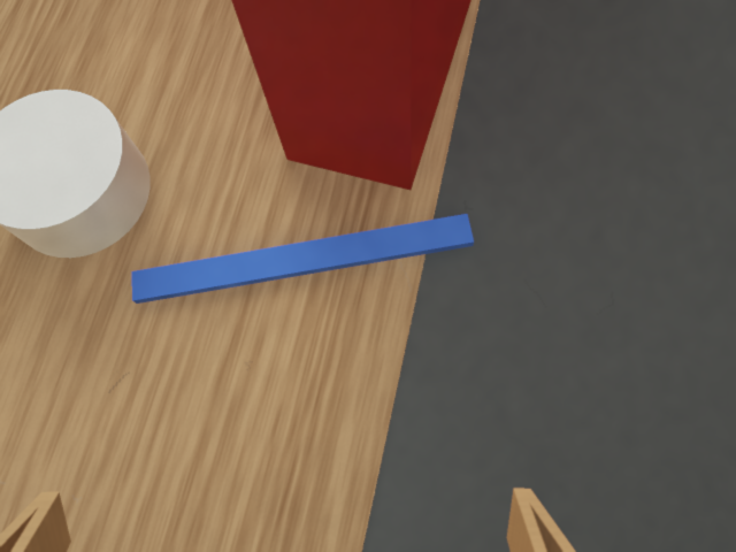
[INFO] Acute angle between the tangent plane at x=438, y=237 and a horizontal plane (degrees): 0°
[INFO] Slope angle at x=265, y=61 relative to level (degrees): 90°
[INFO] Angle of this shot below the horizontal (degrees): 70°
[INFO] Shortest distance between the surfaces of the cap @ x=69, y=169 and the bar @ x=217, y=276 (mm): 15 millimeters
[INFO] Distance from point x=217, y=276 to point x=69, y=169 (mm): 57 millimeters
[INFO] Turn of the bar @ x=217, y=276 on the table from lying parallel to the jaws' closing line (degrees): 9°
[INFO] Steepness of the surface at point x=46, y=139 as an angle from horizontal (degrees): 0°
